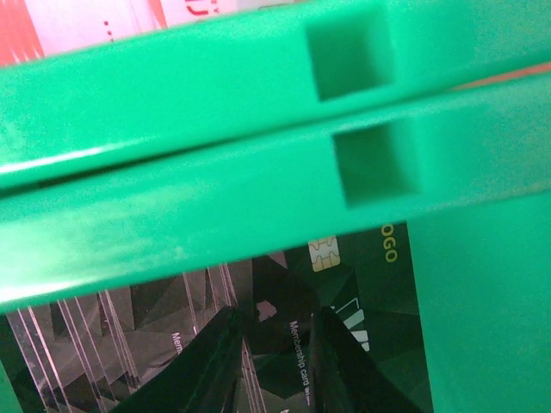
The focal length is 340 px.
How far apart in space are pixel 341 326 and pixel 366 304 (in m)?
0.029

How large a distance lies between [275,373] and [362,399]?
0.193ft

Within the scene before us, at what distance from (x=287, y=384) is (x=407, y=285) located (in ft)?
0.160

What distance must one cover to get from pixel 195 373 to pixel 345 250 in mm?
55

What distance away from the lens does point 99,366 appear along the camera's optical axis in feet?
0.326

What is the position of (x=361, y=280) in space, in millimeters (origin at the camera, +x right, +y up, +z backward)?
(26, -23, -101)

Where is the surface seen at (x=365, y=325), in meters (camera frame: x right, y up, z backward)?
(0.028, -0.037, -0.104)

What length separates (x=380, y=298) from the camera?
0.103 metres

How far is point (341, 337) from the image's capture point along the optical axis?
0.071 metres

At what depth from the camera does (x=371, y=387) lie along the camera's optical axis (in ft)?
0.177

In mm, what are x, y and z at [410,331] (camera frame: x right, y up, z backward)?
(43, -40, -106)

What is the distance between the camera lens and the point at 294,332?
0.103 metres

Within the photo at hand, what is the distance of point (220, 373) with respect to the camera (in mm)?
65

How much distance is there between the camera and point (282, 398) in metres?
0.106

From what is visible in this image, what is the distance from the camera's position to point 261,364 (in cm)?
10.3

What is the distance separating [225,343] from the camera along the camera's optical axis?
0.070 metres
